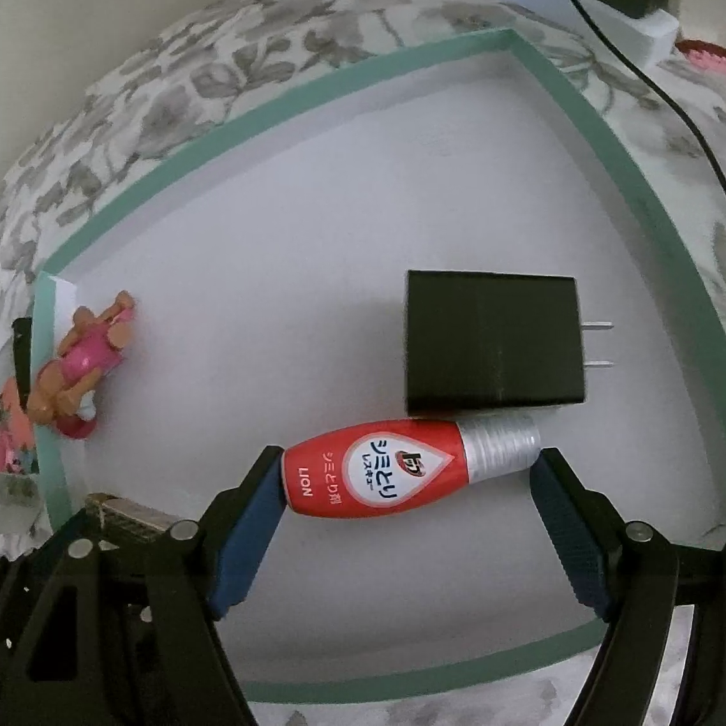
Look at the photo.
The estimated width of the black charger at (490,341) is 0.05 meters.
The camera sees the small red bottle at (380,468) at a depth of 0.10 meters.
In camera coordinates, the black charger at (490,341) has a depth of 0.11 meters.
